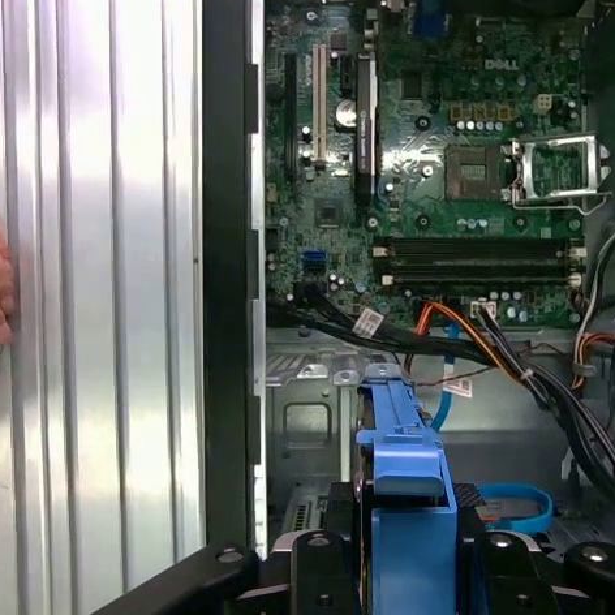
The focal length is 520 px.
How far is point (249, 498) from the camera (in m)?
0.236
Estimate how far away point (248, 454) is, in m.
0.236
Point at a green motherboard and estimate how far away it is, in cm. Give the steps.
Location: (391, 120)
Edges: (418, 312), (428, 35)
Apparent span = √((428 − 418)² + (312 − 35)²) = 277 px
Physical span ≈ 21.1 cm
Depth = focal length × physical span / apparent span = 520 × 21.1 / 277 = 39.6 cm
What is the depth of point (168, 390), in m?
0.401
